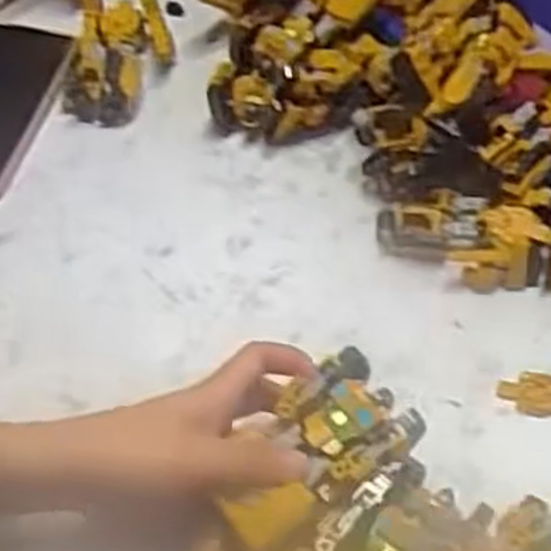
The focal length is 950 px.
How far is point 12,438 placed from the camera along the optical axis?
17.12 inches

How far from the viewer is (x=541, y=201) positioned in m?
0.597

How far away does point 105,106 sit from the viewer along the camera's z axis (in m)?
0.657

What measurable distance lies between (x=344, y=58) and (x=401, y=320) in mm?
187

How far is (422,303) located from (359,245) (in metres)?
0.061

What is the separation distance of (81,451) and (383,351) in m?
0.203

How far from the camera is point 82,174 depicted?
2.091ft

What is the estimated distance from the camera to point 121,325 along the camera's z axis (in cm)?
56.6

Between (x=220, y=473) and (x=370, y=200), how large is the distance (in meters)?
0.273

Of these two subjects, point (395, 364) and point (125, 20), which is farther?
point (125, 20)

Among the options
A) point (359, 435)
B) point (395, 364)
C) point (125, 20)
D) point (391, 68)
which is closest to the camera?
point (359, 435)

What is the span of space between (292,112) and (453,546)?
0.332 metres

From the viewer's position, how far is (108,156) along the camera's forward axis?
65.5 centimetres

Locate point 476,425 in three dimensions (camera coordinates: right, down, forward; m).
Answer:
(0.115, 0.085, 0.534)

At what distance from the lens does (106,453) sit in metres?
0.428

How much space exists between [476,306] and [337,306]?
0.287ft

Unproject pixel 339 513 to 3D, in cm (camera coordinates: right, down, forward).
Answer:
(2.9, 10.9, 43.1)

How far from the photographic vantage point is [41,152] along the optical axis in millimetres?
638

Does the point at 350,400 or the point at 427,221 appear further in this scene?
the point at 427,221

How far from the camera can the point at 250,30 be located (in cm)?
63.6

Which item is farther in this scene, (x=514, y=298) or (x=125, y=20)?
(x=125, y=20)

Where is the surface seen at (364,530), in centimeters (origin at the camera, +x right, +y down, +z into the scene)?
(4.1, 11.7, 42.8)

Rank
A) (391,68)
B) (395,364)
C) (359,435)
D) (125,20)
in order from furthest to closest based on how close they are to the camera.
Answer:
(125,20), (391,68), (395,364), (359,435)
